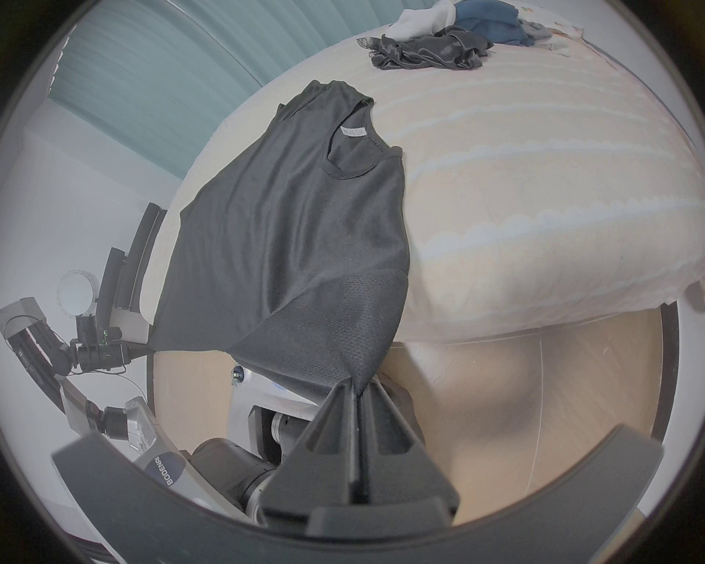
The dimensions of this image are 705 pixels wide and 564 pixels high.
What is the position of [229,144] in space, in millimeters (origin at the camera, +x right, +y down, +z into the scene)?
(-435, -487, 508)

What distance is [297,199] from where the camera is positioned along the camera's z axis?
0.727 feet

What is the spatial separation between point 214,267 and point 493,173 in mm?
397

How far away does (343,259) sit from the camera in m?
0.16

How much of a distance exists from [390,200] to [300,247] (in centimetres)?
10.4

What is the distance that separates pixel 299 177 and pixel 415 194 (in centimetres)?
15.7

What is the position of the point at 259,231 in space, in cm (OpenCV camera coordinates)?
(-12.8, -6.9, 24.2)

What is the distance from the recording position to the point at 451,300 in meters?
0.14

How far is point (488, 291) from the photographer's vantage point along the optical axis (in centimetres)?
12.4

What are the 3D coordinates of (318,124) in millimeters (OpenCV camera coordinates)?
(-54, -258, 255)

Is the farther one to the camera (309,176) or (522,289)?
(309,176)

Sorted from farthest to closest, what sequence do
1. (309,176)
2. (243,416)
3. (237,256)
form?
(243,416) > (237,256) > (309,176)

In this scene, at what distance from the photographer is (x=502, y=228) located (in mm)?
112

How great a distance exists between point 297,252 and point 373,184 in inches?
4.12

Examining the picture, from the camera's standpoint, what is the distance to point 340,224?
172 mm

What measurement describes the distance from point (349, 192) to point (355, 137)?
0.315 feet

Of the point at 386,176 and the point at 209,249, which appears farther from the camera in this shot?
the point at 209,249

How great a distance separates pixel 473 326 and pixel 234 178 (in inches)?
19.15

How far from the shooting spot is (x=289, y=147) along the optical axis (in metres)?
0.27

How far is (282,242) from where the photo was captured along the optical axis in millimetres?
216

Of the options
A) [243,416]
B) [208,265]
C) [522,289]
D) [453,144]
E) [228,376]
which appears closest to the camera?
[522,289]

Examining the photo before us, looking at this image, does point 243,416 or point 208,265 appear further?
point 243,416

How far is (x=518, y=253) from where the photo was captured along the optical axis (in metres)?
0.11
